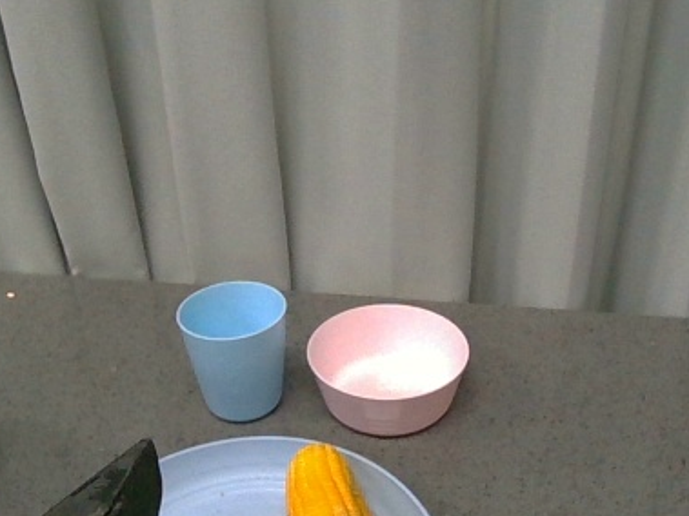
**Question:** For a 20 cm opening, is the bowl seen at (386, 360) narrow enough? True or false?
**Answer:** True.

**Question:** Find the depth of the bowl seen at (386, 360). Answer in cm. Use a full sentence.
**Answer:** The depth of the bowl seen at (386, 360) is 58.8 cm.

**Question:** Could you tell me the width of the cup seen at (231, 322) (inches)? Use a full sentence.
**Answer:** The true width of the cup seen at (231, 322) is 2.6 in.

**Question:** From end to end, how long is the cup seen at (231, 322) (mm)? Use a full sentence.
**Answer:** Taking its longest dimension, the cup seen at (231, 322) measures about 103 mm.

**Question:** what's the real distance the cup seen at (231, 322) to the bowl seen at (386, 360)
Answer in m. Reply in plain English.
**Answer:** Straight-line distance, the cup seen at (231, 322) to the bowl seen at (386, 360): 0.127 m.

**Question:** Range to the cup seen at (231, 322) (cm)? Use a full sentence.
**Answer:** The cup seen at (231, 322) sits 55.1 cm from the camera.

